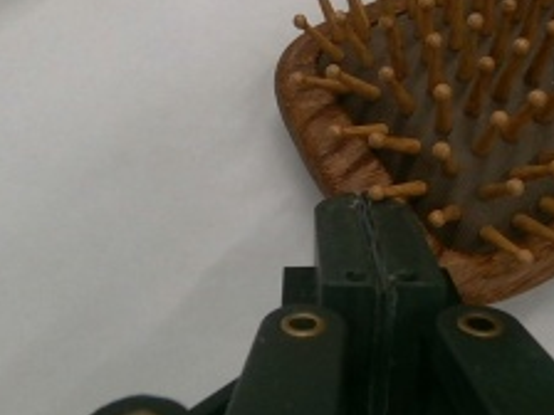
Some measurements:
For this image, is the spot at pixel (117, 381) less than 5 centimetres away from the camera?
no
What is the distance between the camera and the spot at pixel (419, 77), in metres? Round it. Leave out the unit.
0.11
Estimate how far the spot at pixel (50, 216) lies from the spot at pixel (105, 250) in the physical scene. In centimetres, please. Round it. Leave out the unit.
2
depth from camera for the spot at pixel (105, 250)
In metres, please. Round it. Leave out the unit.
0.13
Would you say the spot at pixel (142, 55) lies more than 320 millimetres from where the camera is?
no
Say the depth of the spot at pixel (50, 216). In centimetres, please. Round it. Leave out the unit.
13
